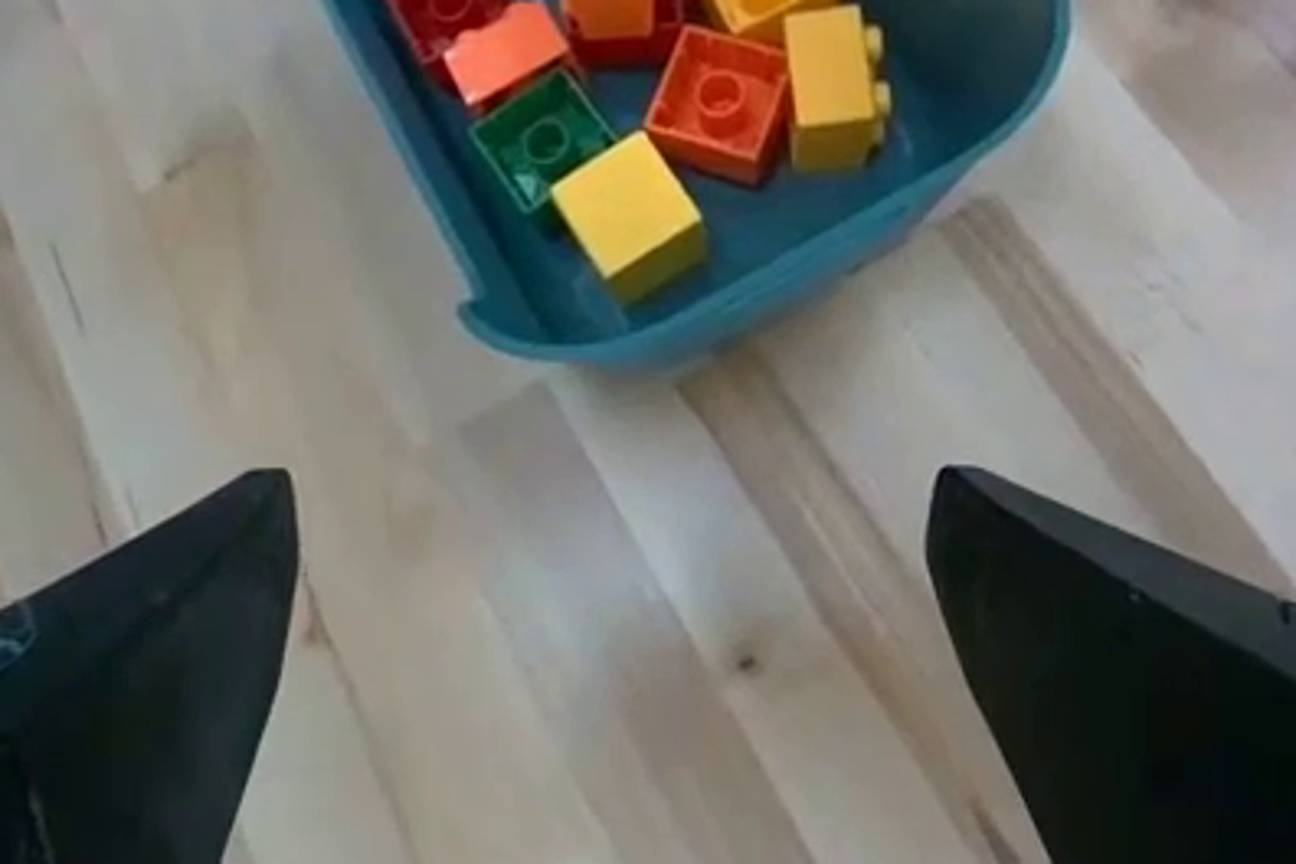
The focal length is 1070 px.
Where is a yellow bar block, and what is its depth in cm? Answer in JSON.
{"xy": [626, 204], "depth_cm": 27.6}
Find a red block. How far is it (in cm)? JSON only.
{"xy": [721, 103], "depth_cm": 29.6}
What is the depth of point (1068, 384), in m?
0.272
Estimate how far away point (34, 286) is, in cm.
35.0
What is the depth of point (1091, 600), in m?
0.081
